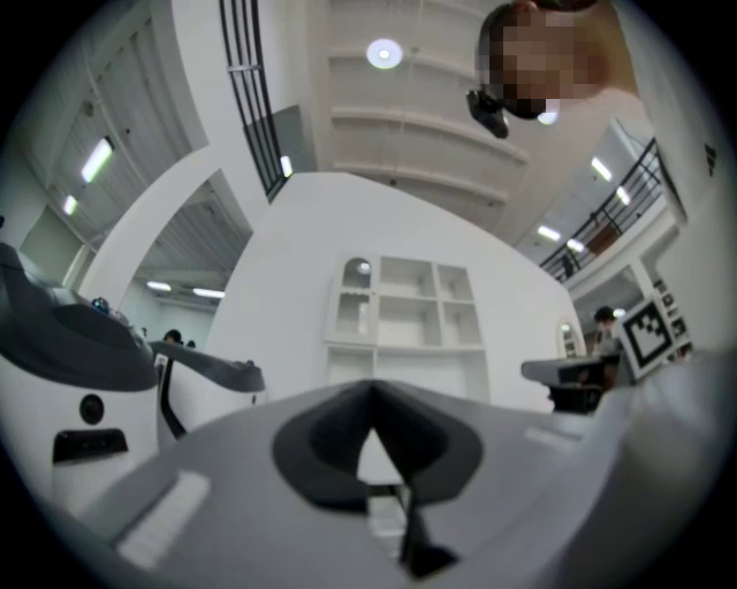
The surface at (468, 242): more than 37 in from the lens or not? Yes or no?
Yes
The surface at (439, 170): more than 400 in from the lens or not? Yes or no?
No
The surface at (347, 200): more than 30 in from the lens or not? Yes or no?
Yes
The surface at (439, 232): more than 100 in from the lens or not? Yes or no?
No
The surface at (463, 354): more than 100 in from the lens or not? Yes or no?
No
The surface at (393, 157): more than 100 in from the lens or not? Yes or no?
Yes
